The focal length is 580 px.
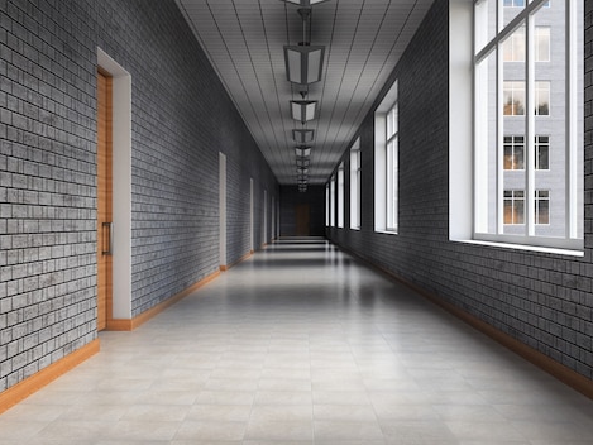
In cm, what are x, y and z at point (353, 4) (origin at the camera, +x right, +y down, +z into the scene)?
(70, -269, 713)

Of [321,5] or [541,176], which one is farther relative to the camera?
[321,5]

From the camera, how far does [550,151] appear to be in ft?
18.2

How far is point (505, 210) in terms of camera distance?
6317 millimetres

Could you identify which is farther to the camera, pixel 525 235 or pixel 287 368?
pixel 525 235

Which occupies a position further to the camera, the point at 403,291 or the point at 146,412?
the point at 403,291

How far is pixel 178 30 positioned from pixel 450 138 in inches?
145

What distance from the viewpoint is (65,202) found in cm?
416

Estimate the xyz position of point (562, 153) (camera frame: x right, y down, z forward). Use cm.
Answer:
(222, -58, 481)

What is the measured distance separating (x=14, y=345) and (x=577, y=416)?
10.5ft

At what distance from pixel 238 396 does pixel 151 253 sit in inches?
125

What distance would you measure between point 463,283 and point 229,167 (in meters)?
7.32

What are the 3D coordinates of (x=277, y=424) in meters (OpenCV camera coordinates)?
(-0.10, 1.05, 3.01)

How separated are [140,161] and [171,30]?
2.03m

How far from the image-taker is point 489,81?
6786 mm

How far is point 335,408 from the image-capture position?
3252 millimetres

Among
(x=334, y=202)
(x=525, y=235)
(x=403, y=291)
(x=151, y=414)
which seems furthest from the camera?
(x=334, y=202)

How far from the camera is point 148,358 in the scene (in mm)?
4488

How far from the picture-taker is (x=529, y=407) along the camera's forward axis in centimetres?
325

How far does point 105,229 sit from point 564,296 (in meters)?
4.03

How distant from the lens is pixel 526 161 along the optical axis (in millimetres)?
4946

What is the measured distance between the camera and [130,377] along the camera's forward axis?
395cm

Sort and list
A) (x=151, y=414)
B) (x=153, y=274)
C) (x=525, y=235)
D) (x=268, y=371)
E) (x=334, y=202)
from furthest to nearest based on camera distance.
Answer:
(x=334, y=202) > (x=153, y=274) > (x=525, y=235) > (x=268, y=371) > (x=151, y=414)
